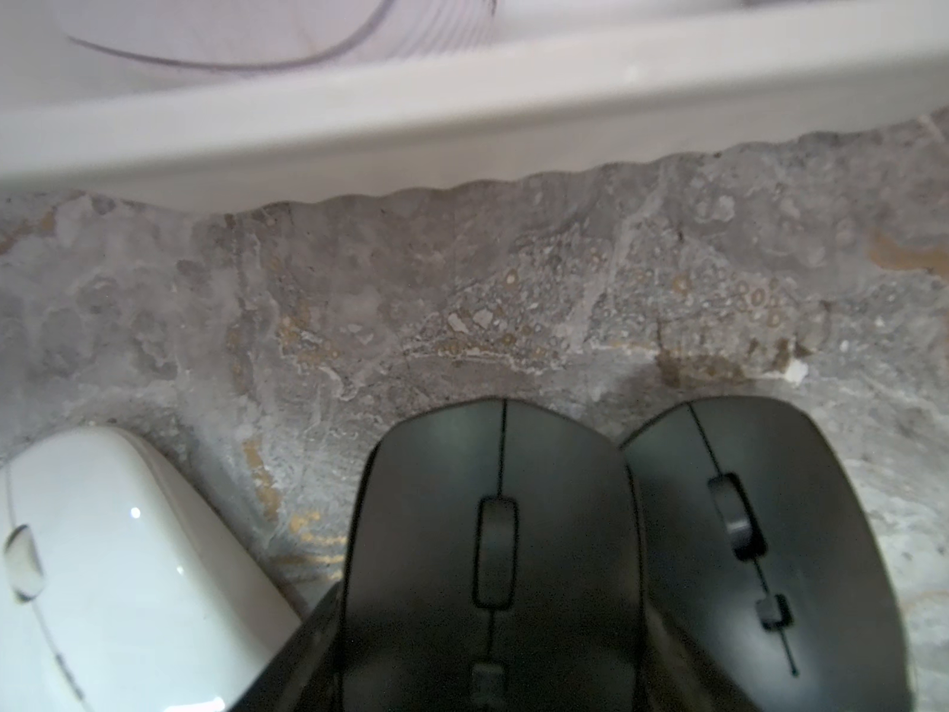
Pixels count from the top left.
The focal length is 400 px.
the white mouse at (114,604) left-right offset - Left by 8.7 cm.
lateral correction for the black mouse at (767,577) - Right.
